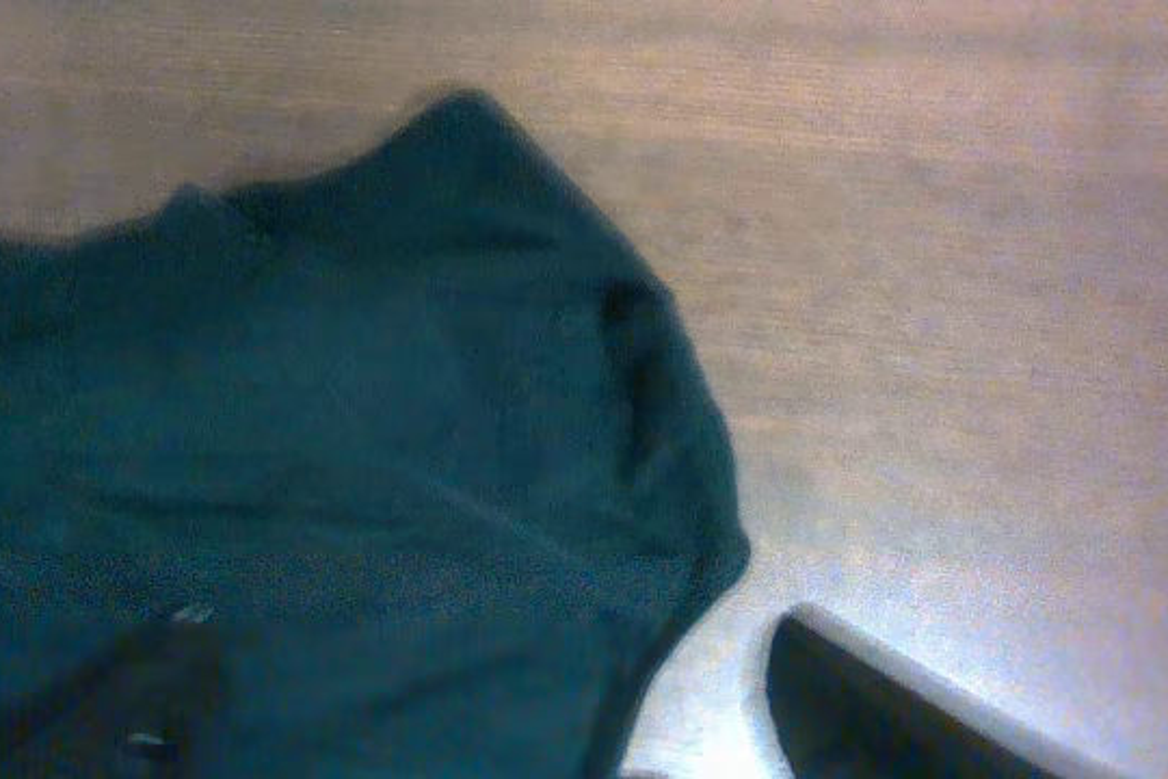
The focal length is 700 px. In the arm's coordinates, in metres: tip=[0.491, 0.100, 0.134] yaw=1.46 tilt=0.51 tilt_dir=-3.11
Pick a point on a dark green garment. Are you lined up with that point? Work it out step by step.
Dark green garment: pixel (319, 407)
Going straight down, the gripper lands at: (525, 522)
Offset right in the image ~ -0.071 m
Offset up in the image ~ 0.038 m
Image right, in the arm's axes = (cos(yaw), sin(yaw)) = (cos(1.46), sin(1.46)) = (0.111, 0.994)
Image up, in the arm's axes = (-sin(yaw), cos(yaw)) = (-0.994, 0.111)
Move = offset right * image right + offset up * image up = -0.071 * (0.111, 0.994) + 0.038 * (-0.994, 0.111) = (-0.046, -0.066) m
Goal = tip + move = (0.491, 0.100) + (-0.046, -0.066) = (0.445, 0.034) m
Distance to move = sqrt((-0.046)**2 + (-0.066)**2) = 0.080 m
Lined up (within 0.02 m)? 0.080 >= 0.02, so no
